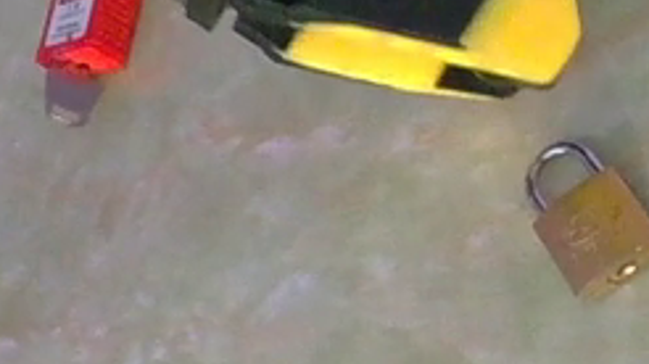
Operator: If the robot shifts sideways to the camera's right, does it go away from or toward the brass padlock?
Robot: Toward.
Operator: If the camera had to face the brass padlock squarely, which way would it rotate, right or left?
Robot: Right.
